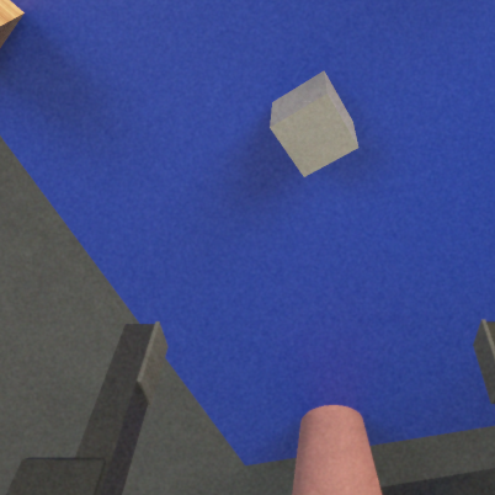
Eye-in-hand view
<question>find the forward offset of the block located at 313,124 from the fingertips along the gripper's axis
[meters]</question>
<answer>0.114</answer>
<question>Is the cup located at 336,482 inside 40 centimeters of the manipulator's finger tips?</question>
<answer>Yes</answer>
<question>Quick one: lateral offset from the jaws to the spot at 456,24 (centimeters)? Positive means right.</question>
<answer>+6.3</answer>
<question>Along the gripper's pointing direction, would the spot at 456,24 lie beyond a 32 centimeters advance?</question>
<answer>No</answer>
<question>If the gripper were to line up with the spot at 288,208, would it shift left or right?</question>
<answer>left</answer>
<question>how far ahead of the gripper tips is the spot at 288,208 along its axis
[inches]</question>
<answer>5.5</answer>
